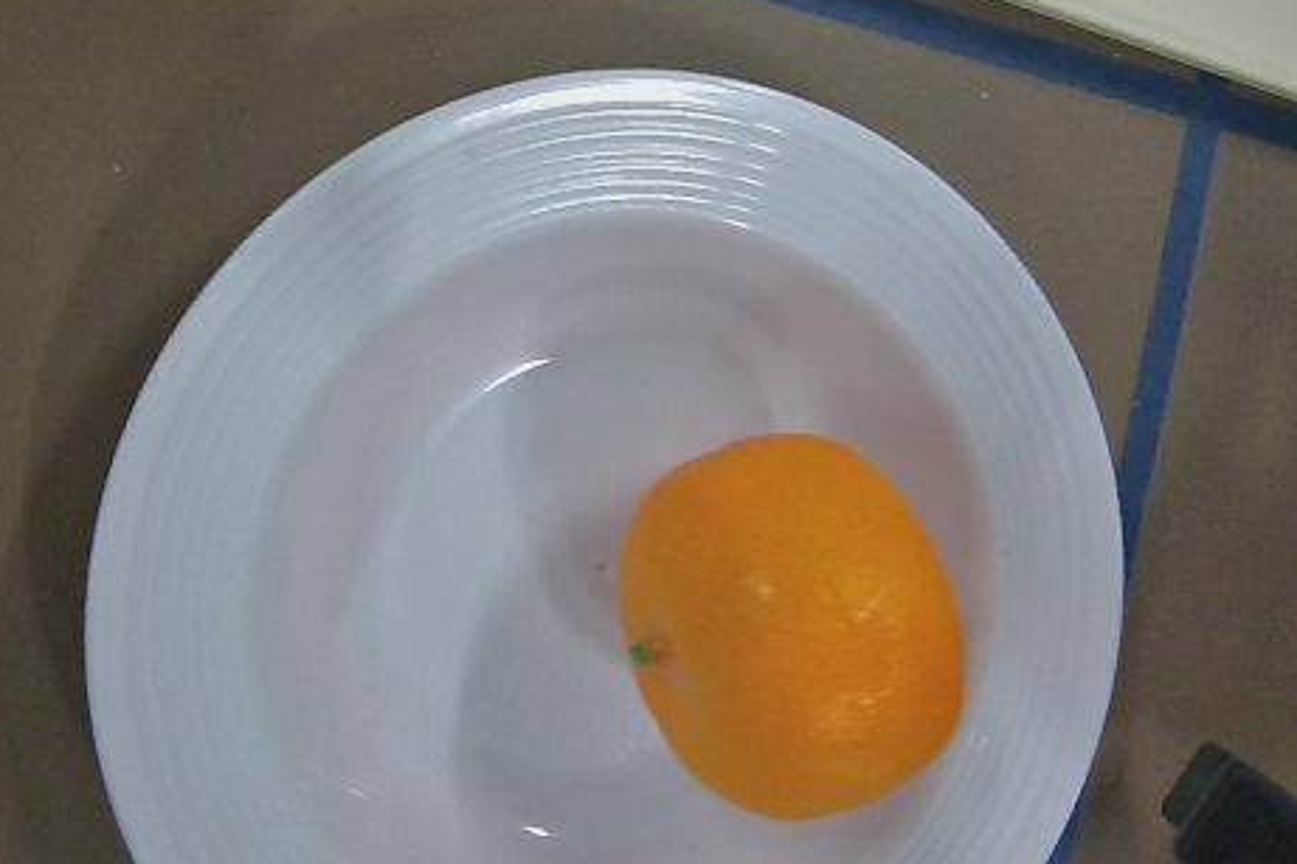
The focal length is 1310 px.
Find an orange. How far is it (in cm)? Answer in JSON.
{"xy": [791, 629], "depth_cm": 24.8}
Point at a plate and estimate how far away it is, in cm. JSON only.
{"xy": [580, 280], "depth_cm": 28.0}
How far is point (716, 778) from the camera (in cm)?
25.8
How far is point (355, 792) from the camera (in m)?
0.276
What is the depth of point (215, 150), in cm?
28.4
